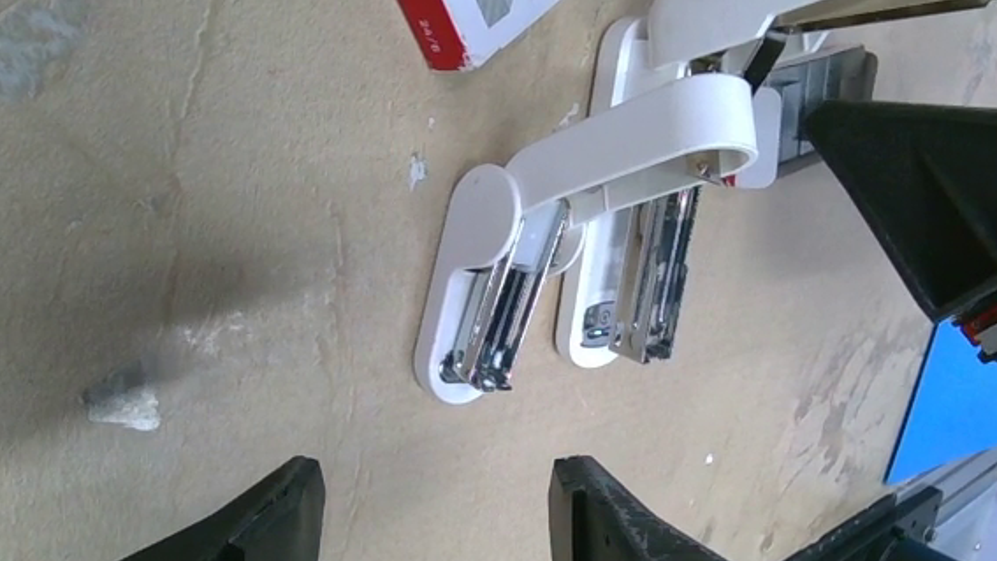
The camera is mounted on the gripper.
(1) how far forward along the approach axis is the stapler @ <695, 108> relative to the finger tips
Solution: approximately 2 inches
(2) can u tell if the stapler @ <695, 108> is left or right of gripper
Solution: right
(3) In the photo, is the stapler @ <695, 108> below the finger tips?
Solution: no
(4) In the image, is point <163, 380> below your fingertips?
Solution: no
